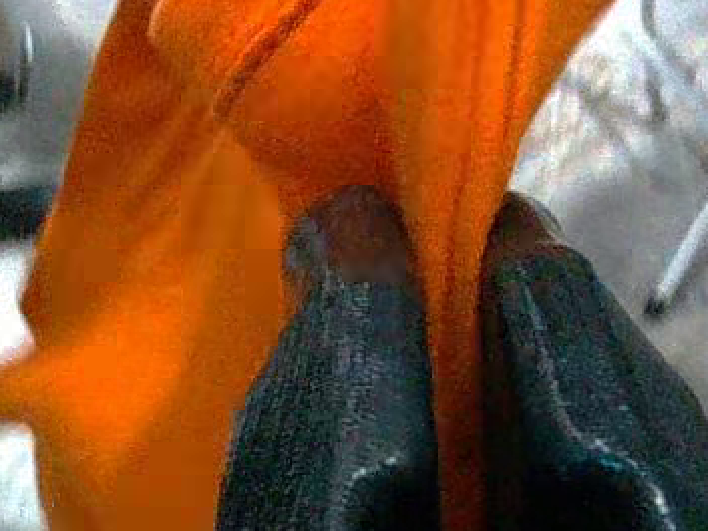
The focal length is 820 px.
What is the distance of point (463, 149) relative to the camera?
2.78 inches

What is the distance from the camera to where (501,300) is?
0.07 metres

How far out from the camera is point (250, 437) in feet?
0.20

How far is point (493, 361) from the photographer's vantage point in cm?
6.7

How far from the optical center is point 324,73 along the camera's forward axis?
0.294ft

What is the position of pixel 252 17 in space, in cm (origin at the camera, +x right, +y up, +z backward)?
(-1.2, 2.9, -9.6)

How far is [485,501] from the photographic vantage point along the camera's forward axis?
2.78 inches

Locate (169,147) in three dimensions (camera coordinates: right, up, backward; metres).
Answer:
(-0.037, 0.023, -0.162)

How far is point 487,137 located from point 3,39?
57.2 centimetres

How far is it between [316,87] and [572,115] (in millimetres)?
1162

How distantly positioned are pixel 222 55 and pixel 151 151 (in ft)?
0.24

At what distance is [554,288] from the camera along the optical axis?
0.07m

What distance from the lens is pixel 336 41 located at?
8.8 centimetres

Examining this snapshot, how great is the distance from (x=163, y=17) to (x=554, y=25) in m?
0.06

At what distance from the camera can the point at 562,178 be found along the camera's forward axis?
1.14 m

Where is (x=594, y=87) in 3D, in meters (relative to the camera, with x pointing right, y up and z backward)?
(0.365, 0.271, -1.219)

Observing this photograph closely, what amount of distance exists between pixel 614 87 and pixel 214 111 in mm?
1234

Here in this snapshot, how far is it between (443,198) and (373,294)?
1.1cm
